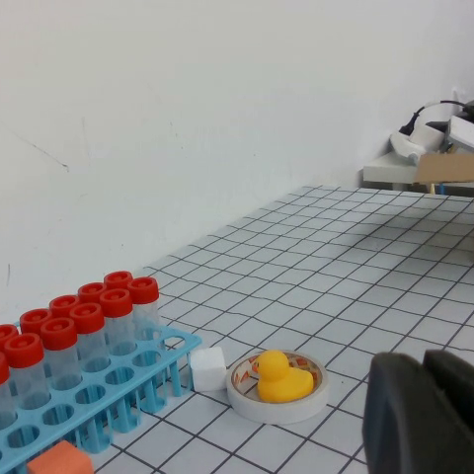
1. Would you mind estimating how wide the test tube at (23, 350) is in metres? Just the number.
0.024
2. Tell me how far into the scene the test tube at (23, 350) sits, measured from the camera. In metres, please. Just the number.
0.473
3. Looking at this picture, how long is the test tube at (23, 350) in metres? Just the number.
0.062
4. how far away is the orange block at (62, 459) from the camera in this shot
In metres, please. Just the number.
0.451
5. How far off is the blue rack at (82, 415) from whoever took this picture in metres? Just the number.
0.483
